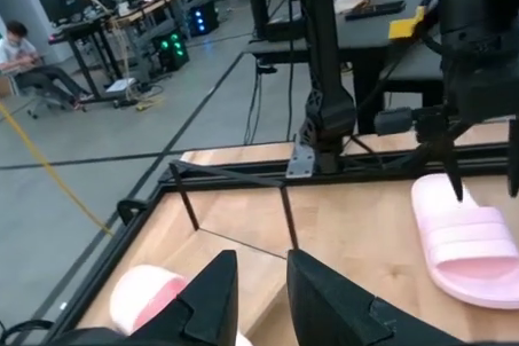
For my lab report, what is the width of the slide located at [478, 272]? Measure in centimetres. 10.4
